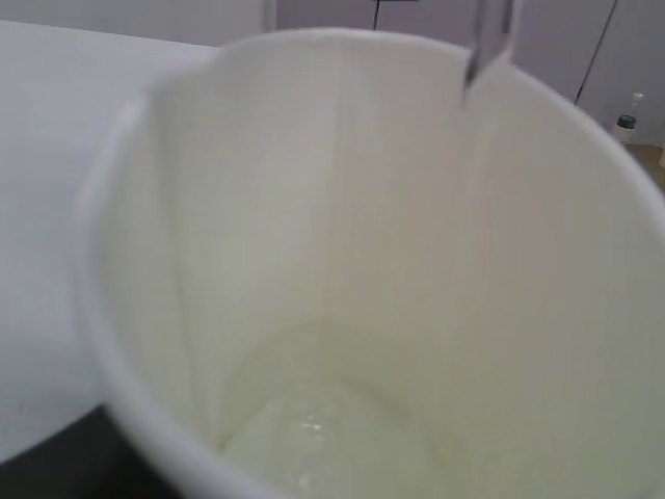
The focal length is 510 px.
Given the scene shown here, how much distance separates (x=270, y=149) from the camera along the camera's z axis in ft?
0.368

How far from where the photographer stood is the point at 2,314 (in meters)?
0.213

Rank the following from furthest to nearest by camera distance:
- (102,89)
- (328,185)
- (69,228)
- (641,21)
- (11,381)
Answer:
(641,21)
(102,89)
(69,228)
(11,381)
(328,185)

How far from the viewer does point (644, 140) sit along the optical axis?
1.241 meters

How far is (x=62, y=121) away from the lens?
1.136ft

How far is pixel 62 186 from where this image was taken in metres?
0.287

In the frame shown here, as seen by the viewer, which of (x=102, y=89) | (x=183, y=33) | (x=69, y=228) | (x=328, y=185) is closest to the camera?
(x=328, y=185)

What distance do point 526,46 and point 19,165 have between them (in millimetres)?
1072

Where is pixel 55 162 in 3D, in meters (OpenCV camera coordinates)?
(-0.164, -0.041, 0.306)

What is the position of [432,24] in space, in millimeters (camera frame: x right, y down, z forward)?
(209, -435, 1074)

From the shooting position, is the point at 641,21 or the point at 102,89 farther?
the point at 641,21

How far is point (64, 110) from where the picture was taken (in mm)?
357

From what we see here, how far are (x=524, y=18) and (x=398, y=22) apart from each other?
0.258 meters

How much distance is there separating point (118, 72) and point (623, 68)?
1112 millimetres

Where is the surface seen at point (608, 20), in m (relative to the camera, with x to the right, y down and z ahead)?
(0.573, -0.442, 1.073)

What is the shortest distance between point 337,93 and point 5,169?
0.859ft

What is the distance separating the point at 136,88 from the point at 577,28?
1.005m

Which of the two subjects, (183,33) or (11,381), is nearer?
(11,381)

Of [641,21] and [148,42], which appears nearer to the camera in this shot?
[148,42]

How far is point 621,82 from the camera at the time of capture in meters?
1.159

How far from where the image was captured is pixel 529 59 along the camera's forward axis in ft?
3.721

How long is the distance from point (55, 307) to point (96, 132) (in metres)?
0.159

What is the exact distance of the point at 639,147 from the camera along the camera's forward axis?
4.082 ft
